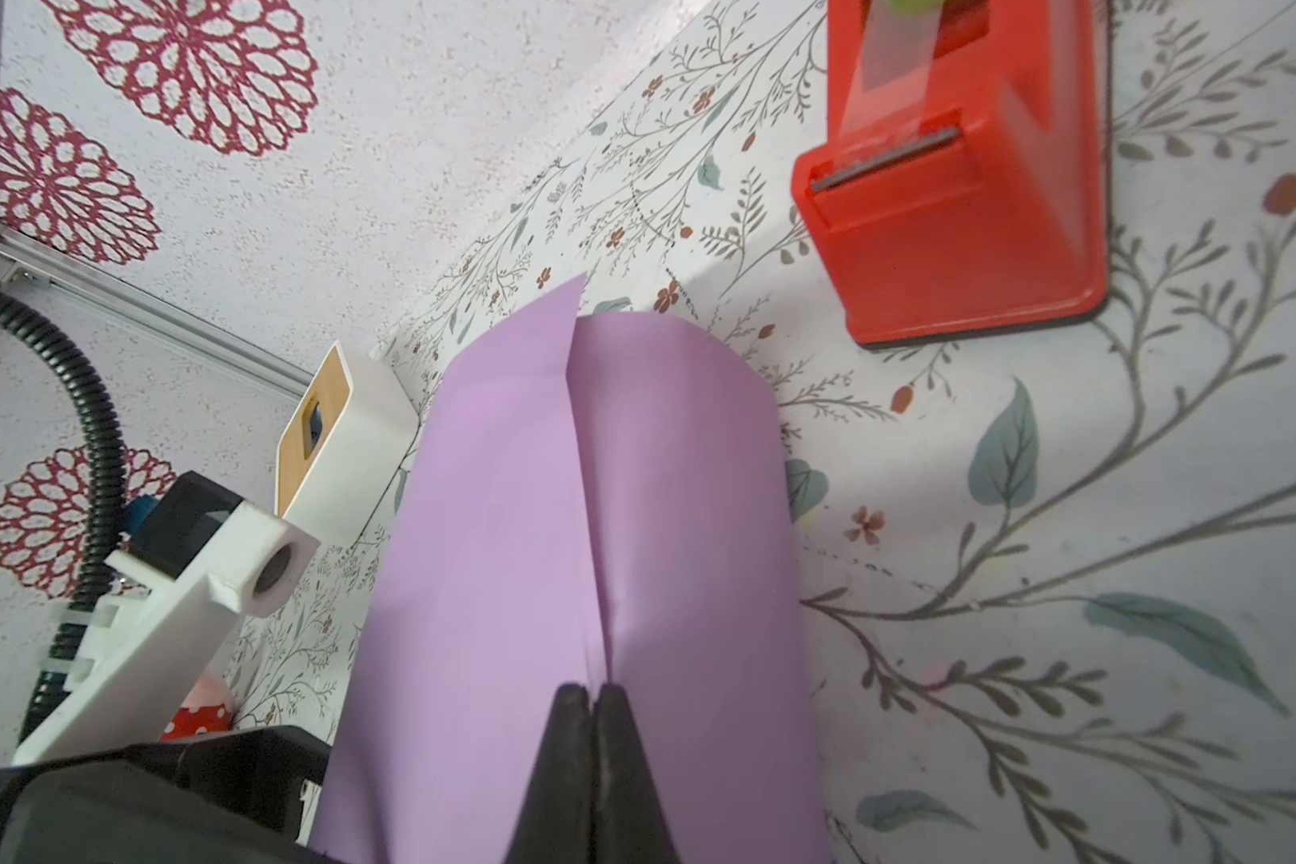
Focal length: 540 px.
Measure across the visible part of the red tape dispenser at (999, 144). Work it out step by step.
True size ~ 6.9 cm
Edge pixels: (827, 143), (1106, 145)
Apparent size = sqrt((1106 - 827)**2 + (145 - 143)**2) = 279 px
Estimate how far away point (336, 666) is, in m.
0.385
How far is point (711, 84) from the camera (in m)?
0.323
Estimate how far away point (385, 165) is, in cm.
53.8
